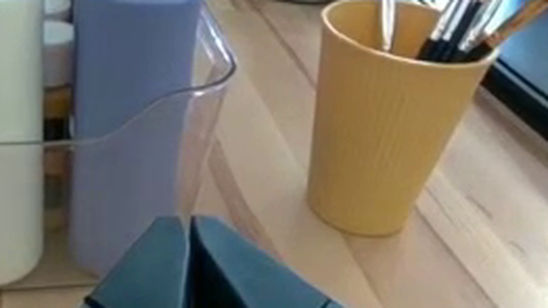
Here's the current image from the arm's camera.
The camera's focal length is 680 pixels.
quick q: the point at (195, 147) under 15 centimeters from the cam?
(1) Yes (2) No
(2)

please estimate depth for the point at (160, 229)
(1) 4.5 centimeters (2) 9.9 centimeters
(2)

the depth at the point at (505, 256)?
(1) 38.3 centimeters (2) 80.4 centimeters (3) 8.7 centimeters (4) 18.2 centimeters
(1)

Figure out the depth difference between the point at (542, 156) and the closer point at (364, 158)
(1) 14.1 centimeters (2) 56.6 centimeters (3) 35.6 centimeters (4) 22.4 centimeters
(1)

Which object has the greater depth, the point at (300, 237) or the point at (406, 91)?
(1) the point at (406, 91) (2) the point at (300, 237)
(2)

Distance of the point at (160, 229) relative to the point at (505, 256)?
(1) 14.8 centimeters (2) 31.6 centimeters (3) 21.7 centimeters (4) 46.2 centimeters
(2)

